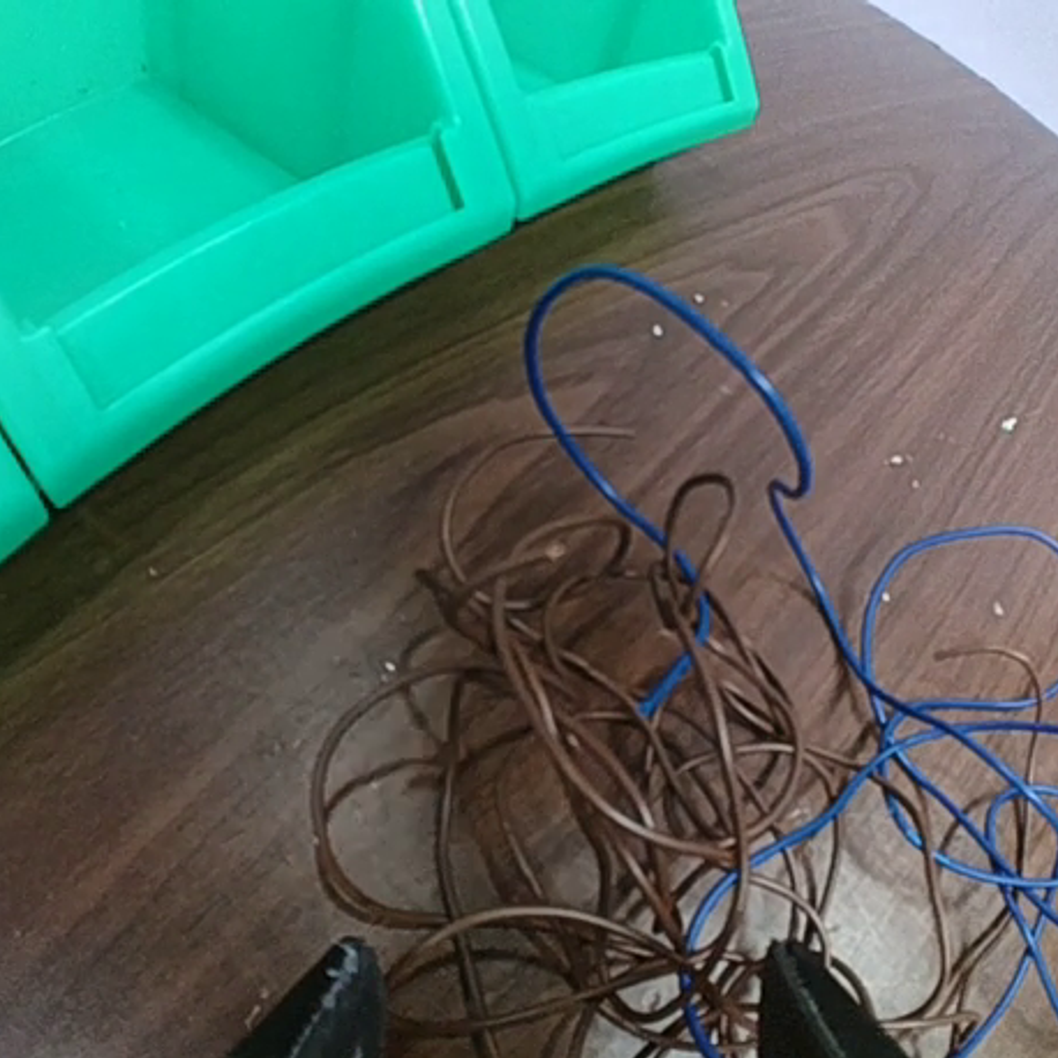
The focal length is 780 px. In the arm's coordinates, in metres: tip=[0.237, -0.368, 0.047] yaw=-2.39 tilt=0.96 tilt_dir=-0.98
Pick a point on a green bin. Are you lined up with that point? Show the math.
Green bin: at (139, 195)
Where the gripper would land if lowered vertically: (526, 980)
Offset right in the picture ~ -0.121 m
Offset up in the picture ~ 0.186 m
Picture right, in the arm's axes = (cos(yaw), sin(yaw)) = (cos(-2.39), sin(-2.39)) = (-0.731, -0.683)
Picture up, in the arm's axes = (-sin(yaw), cos(yaw)) = (0.683, -0.731)
Move = offset right * picture right + offset up * picture up = -0.121 * (-0.731, -0.683) + 0.186 * (0.683, -0.731) = (0.215, -0.053) m
Target = tip + move = (0.237, -0.368) + (0.215, -0.053) = (0.452, -0.421) m
Distance to move = sqrt(0.215**2 + (-0.053)**2) = 0.221 m
Lined up (within 0.02 m)? 0.221 >= 0.02, so no
